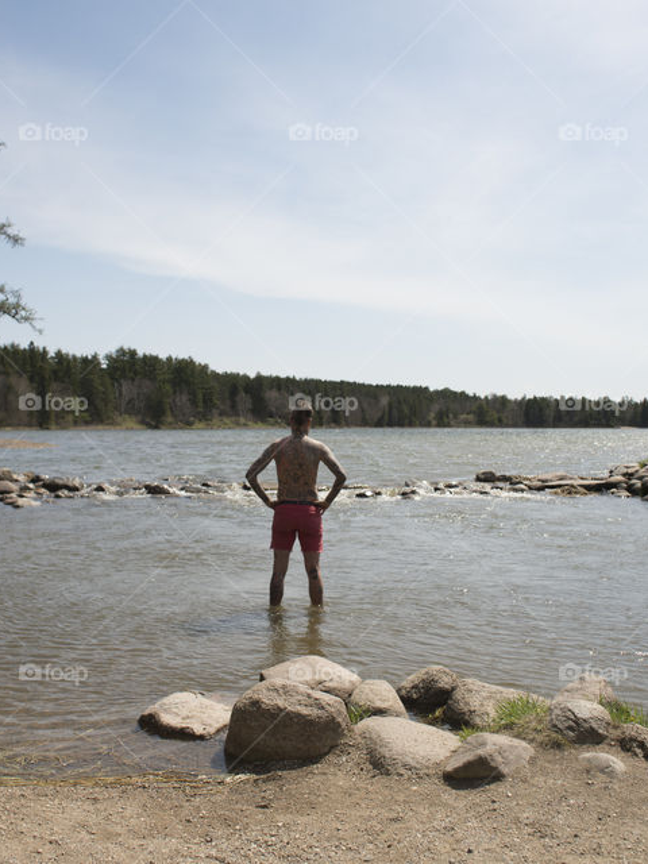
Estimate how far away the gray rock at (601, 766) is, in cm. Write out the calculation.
Edges: (577, 757), (625, 769)
Actual size ≈ 30.2 cm
Size in pixels = √((625 − 577)² + (769 − 757)²) = 49 px
Focal length ≈ 730 px
Depth = focal length × actual size ÷ size in pixels = 730 × 30.2 ÷ 49 = 449.9 cm
